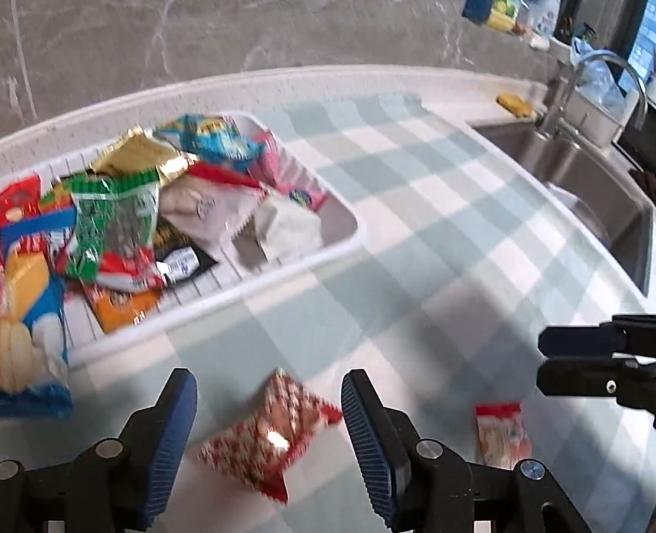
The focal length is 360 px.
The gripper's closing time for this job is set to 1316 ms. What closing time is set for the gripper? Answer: The gripper's closing time is set to 1316 ms.
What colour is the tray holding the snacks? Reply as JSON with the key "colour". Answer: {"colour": "white"}
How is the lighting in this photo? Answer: Bright, with soft shadows
Need depth of the white tray at (x=342, y=248) from the camera. Answer: It's roughly 10.9 inches from the lens.
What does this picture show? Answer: Black gripper fingers are over a kitchen counter with a checked cloth, a tray full of wrapped snacks, two loose packets and a sink behind.
